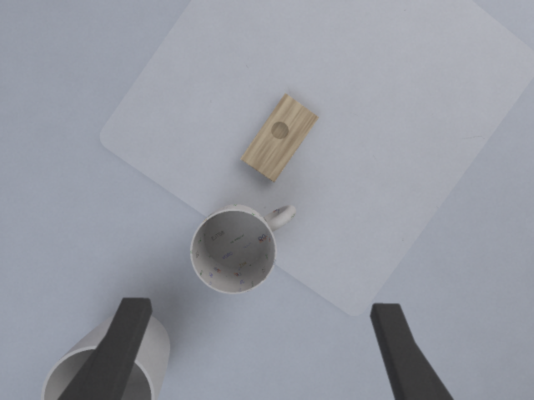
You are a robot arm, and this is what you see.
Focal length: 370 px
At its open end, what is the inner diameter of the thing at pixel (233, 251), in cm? 6.7
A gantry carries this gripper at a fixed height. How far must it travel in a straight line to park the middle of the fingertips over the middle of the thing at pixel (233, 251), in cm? 2.1
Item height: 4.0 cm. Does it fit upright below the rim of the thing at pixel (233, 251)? yes
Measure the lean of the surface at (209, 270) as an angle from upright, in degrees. 2
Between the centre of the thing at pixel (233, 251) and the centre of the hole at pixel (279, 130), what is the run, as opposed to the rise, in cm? 11.4
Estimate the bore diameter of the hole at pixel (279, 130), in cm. 1.7
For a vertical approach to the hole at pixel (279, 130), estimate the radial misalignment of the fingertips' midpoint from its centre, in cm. 9.5
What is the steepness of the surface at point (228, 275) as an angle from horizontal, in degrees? 88
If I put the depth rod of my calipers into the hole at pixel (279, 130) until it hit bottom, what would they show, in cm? 0.5
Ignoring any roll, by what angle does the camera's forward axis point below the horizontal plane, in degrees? 85
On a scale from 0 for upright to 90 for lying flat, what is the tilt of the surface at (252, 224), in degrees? 90
